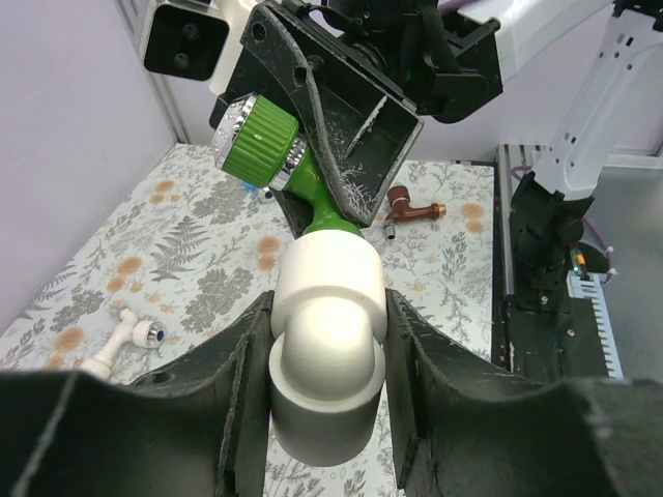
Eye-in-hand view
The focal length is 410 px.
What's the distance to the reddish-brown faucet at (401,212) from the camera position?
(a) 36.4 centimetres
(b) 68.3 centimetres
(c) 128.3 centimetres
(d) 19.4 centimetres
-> b
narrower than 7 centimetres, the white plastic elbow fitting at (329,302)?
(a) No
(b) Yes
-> b
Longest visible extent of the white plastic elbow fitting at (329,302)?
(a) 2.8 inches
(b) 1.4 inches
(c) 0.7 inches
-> a
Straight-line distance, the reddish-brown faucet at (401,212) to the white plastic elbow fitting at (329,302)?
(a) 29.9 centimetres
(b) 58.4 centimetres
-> b
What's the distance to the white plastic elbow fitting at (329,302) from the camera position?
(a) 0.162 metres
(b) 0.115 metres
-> b
